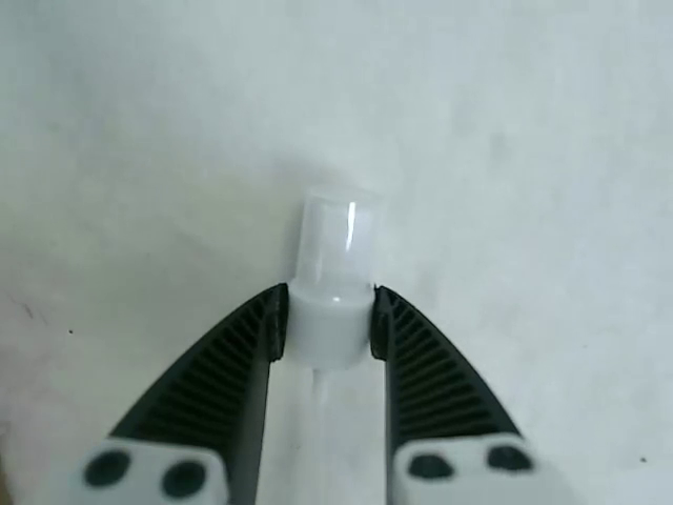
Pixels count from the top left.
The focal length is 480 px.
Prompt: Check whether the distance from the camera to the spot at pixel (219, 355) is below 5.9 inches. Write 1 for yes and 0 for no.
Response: 1

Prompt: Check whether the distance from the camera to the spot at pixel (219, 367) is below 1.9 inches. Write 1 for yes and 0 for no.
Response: 0

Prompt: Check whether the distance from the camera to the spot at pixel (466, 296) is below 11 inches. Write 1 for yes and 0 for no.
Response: 1

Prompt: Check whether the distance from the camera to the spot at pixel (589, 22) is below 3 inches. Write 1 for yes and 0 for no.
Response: 0

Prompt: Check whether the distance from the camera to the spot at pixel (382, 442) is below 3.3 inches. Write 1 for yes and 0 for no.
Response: 0

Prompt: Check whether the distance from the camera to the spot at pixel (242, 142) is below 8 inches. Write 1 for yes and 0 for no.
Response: 1

